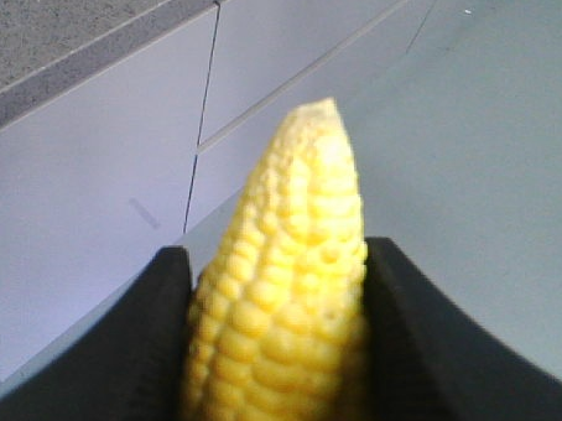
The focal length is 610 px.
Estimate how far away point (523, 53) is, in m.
1.97
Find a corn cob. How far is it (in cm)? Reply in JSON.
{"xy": [275, 375], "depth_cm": 9.9}
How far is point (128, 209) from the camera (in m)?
0.93
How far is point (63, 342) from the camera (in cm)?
115.5
